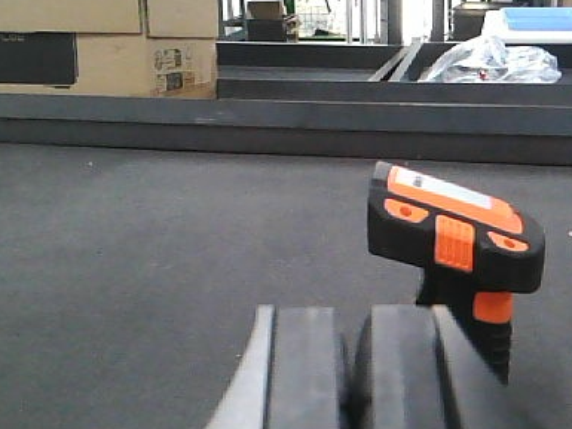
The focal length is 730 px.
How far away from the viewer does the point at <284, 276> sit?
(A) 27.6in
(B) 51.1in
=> (A)
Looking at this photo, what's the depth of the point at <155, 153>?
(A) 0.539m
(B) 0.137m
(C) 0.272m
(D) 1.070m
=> (D)
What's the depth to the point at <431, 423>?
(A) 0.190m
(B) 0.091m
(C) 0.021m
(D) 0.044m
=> (B)
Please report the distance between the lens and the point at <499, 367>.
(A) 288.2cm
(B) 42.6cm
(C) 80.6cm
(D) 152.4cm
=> (B)
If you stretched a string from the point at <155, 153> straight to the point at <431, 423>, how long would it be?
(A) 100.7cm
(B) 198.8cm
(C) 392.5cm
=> (A)
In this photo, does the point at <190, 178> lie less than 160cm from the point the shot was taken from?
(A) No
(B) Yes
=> (B)
